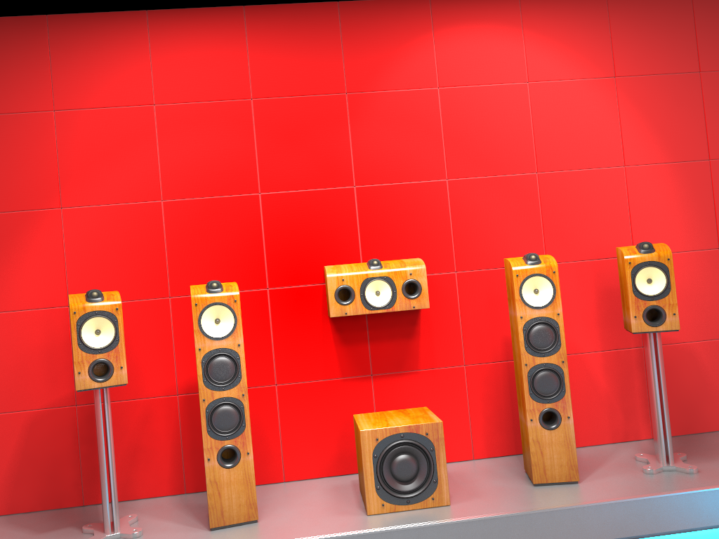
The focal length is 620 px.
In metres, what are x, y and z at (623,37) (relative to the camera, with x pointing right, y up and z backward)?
(1.47, 1.29, -3.47)

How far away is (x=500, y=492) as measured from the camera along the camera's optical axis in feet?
9.09

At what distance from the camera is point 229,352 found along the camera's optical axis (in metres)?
2.67

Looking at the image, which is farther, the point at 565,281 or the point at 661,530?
the point at 565,281

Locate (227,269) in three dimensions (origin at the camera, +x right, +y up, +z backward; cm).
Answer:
(-68, 0, -322)

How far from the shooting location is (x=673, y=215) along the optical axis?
11.3ft

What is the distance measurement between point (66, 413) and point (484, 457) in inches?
84.9

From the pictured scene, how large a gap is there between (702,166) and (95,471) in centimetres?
362

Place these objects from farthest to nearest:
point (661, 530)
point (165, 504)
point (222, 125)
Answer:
point (222, 125) → point (165, 504) → point (661, 530)

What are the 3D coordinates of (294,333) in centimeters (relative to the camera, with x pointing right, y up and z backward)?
(-34, -33, -324)

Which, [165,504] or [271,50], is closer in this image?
[165,504]

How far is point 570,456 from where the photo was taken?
2.79 meters

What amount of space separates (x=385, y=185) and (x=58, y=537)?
7.37 ft

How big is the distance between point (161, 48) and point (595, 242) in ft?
8.31

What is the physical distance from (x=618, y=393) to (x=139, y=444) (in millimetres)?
2540

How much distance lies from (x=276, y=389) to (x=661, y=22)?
2933 mm

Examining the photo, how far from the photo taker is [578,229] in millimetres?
3399

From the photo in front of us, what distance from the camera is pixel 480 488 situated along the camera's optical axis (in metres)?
2.85

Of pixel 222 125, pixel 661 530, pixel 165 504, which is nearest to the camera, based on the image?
pixel 661 530

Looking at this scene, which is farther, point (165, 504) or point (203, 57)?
point (203, 57)

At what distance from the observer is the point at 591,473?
2915 millimetres

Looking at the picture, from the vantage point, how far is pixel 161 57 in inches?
127

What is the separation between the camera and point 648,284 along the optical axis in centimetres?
287
